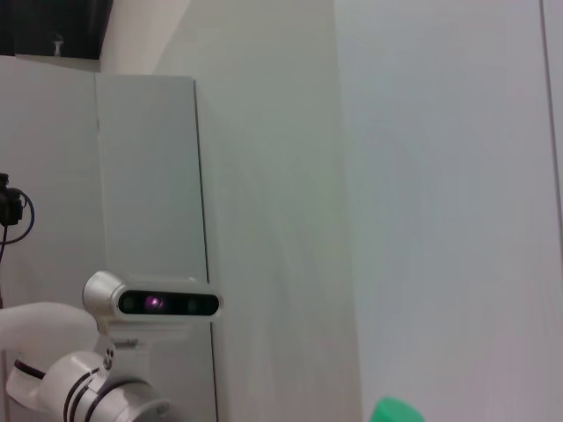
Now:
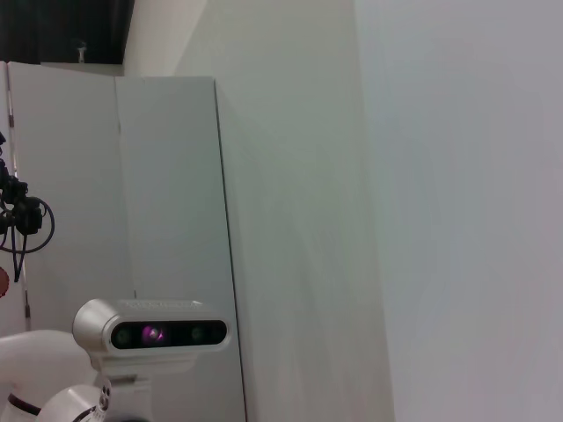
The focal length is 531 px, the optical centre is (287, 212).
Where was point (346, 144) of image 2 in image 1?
[322, 149]
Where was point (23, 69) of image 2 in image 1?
[2, 63]
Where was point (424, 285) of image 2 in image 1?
[391, 283]
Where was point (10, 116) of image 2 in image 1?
out of view
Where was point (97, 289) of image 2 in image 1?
[71, 284]
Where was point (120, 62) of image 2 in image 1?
[97, 58]
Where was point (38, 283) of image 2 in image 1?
[12, 277]
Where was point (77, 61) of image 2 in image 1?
[53, 54]
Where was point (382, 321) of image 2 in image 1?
[351, 318]
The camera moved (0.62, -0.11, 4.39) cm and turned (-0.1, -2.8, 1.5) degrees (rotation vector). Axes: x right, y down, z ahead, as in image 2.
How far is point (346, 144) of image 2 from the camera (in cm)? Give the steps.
Same point in image 1: (322, 149)
Lens distortion: small
Corrected for the turn = (322, 149) rotated by (0.1, 2.8, -1.5) degrees = (346, 147)
Disparity in y = 147 - 144 = 3 px, too small to triangulate
Depth by eye ≈ 112.6 cm
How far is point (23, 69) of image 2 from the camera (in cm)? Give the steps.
Same point in image 1: (2, 63)
Lens distortion: small
Corrected for the turn = (2, 63) rotated by (0.1, 2.8, -1.5) degrees = (31, 73)
Disparity in x = 31 - 23 = 8 px, too small to triangulate
Depth by eye ≈ 173.7 cm
